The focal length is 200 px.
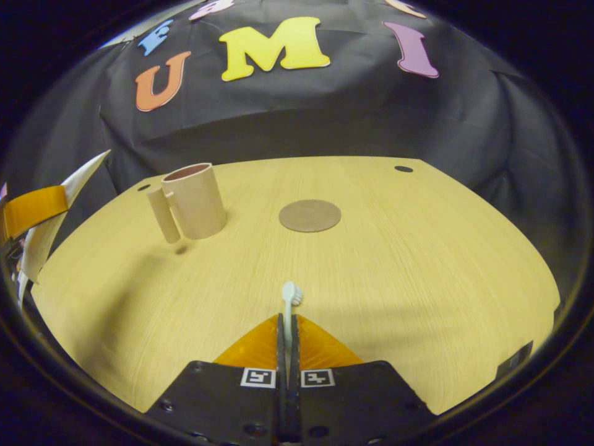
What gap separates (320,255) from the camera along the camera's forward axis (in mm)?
220

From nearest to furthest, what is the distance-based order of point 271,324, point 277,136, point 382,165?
point 271,324 → point 382,165 → point 277,136

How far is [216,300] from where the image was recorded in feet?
0.564

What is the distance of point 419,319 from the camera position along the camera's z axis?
131 mm

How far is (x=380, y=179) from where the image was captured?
42.5 cm

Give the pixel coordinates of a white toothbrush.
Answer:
(289, 297)

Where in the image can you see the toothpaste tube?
(73, 186)

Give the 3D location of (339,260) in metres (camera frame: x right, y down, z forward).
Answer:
(0.047, 0.046, 0.211)

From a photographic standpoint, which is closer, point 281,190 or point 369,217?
point 369,217

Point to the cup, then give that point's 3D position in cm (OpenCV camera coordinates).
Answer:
[193,201], at (-13.4, -3.3, 23.4)

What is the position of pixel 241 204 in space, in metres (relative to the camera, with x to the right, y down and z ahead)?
(-0.104, -0.040, 0.359)

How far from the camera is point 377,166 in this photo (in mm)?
518

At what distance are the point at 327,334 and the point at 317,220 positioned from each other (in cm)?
19.4

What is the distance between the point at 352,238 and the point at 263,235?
0.383 ft

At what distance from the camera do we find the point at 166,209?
0.204 m

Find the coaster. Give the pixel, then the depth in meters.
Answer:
(309,215), 0.298 meters

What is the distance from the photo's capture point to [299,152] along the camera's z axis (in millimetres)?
635

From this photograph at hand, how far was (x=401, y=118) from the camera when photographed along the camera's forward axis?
488 mm

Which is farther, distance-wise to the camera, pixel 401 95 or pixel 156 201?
pixel 401 95

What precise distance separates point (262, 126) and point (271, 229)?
49.1 centimetres

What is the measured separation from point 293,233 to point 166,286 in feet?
0.593
